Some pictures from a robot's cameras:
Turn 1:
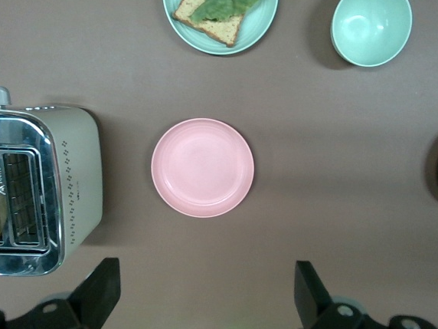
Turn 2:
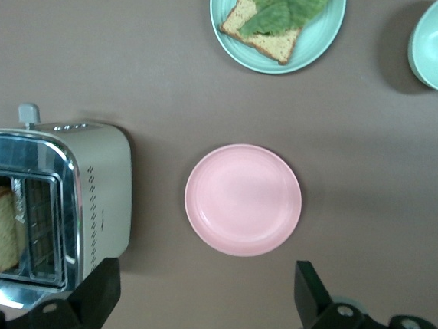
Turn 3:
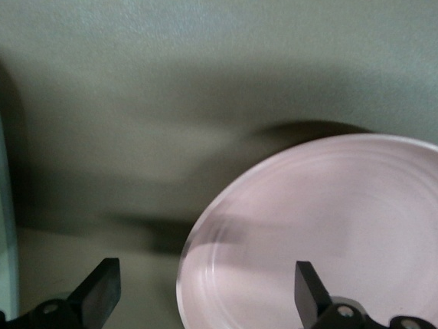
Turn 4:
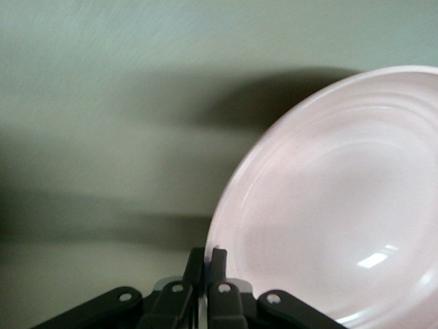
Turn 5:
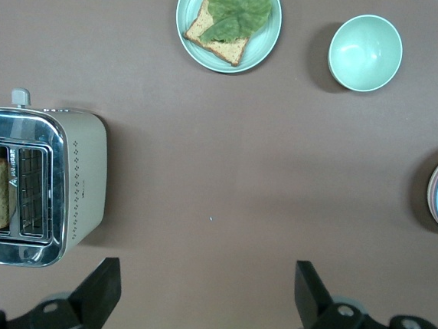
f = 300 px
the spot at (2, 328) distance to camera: 10.0 cm
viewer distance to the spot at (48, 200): 46.2 cm
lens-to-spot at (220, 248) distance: 65.3 cm
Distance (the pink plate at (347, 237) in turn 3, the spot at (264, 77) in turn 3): 11.3 cm
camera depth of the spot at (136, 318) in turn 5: 68.7 cm
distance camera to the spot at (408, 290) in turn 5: 66.1 cm
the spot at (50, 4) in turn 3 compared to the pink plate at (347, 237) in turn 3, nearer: the spot at (50, 4) in turn 3
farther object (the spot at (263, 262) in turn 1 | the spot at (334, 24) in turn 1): the spot at (263, 262) in turn 1
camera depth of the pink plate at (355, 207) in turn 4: 18.1 cm
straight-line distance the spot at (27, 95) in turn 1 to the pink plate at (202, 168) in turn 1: 35.8 cm
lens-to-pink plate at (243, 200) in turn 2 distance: 52.3 cm
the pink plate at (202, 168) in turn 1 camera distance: 59.7 cm
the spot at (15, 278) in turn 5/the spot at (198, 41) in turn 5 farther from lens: the spot at (15, 278) in turn 5
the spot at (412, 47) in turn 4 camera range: 16.2 cm
